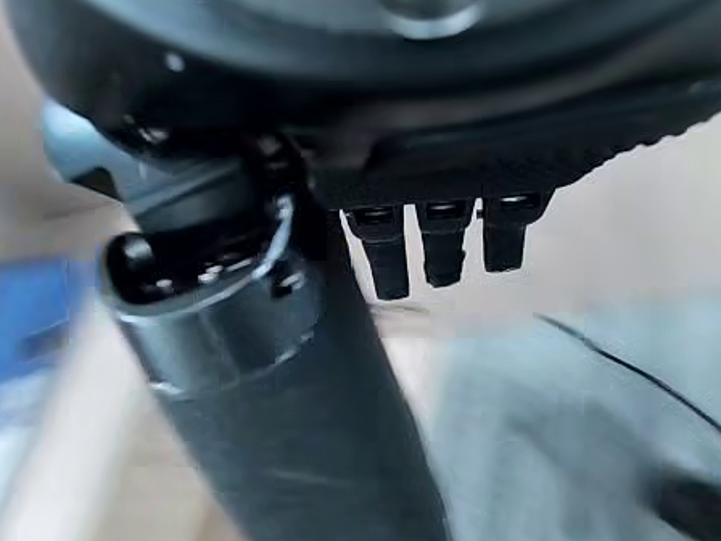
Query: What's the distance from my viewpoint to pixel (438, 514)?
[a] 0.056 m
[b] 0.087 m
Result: b
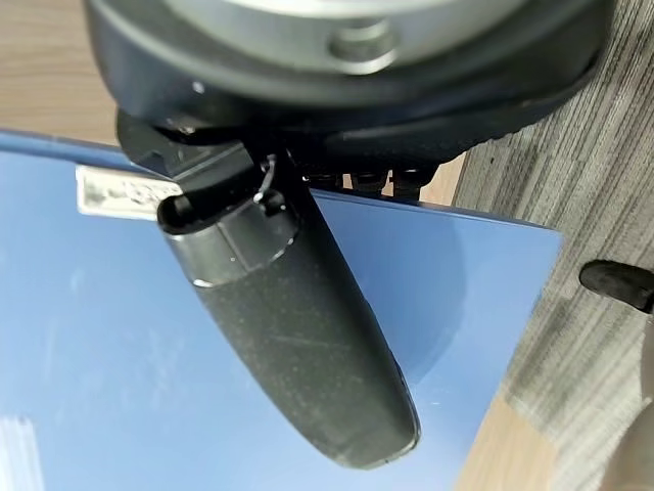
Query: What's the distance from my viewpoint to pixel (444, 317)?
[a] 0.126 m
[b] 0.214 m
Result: a
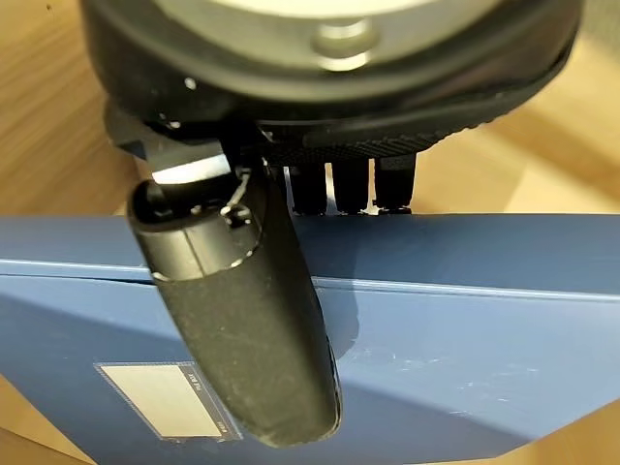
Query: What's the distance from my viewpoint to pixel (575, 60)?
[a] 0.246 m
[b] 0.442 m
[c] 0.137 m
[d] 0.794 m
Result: b
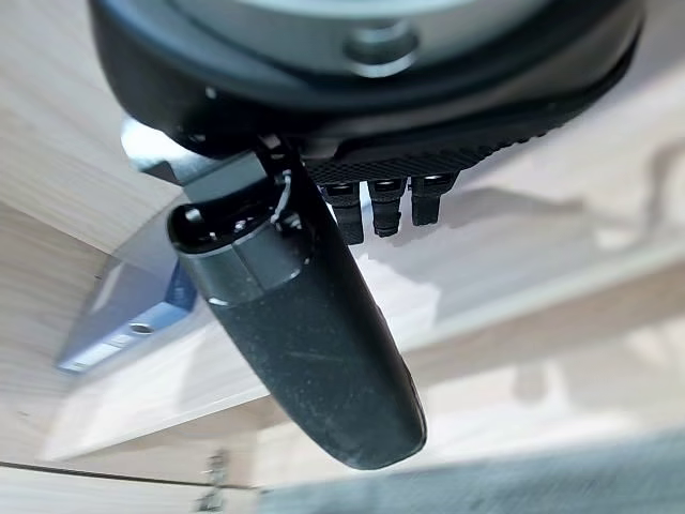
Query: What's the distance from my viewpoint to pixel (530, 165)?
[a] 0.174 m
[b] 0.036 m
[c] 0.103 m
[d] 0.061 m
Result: a
